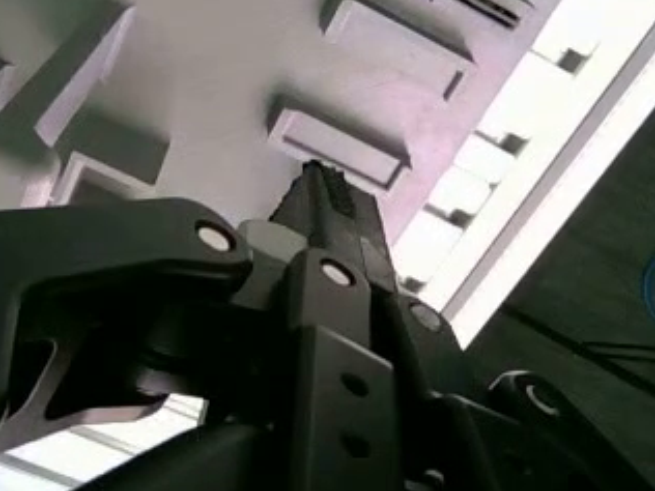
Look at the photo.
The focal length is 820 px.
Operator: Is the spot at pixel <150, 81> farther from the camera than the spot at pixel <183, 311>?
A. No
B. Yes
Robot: B. Yes
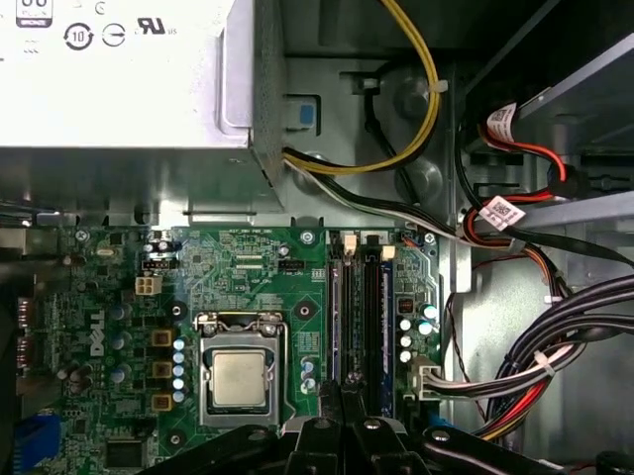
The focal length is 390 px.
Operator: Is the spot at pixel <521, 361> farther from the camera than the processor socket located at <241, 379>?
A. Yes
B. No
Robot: B. No
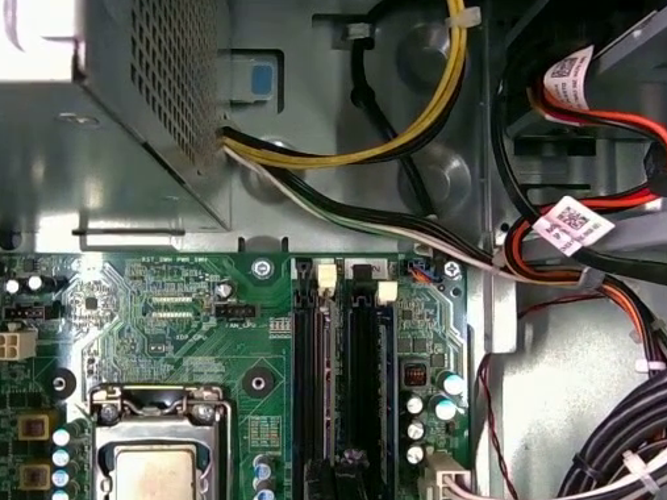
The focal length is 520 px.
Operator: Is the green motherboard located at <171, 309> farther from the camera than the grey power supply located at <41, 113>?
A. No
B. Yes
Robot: B. Yes
